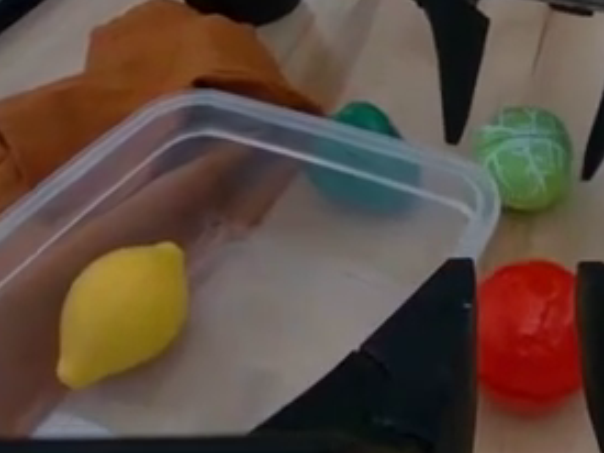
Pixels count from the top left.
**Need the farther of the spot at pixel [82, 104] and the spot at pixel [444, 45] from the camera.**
I'd go with the spot at pixel [82, 104].

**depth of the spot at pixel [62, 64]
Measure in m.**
Roughly 0.519 m.

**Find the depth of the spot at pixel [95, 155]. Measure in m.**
Looks like 0.313 m.

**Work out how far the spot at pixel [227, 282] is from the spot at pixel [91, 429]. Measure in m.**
About 0.080 m apart.

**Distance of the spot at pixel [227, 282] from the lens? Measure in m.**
About 0.342 m from the camera.

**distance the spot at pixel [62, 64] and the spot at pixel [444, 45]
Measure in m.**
The distance is about 0.294 m.

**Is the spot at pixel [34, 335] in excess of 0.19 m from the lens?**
Yes

